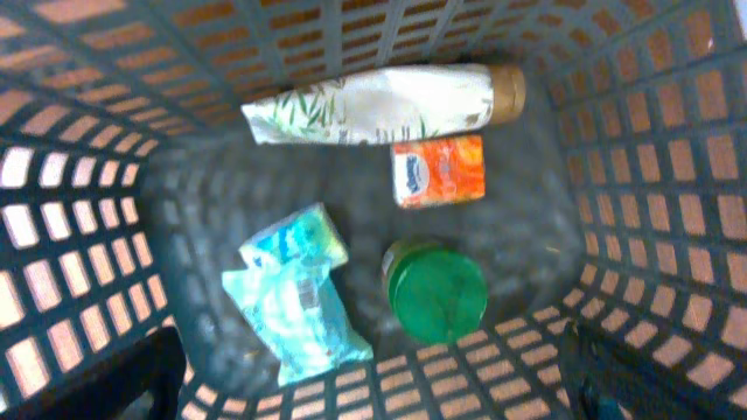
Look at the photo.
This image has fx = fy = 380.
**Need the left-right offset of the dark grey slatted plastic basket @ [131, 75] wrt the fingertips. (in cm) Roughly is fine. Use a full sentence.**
In the left-right direction, the dark grey slatted plastic basket @ [131, 75] is displaced from the claw by 12 centimeters to the left.

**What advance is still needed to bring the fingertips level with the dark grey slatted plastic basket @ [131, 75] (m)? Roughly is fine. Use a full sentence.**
Looking down the gripper's axis, the fingertips are behind the dark grey slatted plastic basket @ [131, 75] by 0.12 meters.

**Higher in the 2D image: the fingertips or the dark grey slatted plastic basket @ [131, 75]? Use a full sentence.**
In the 2D image, the dark grey slatted plastic basket @ [131, 75] appears higher than the fingertips.

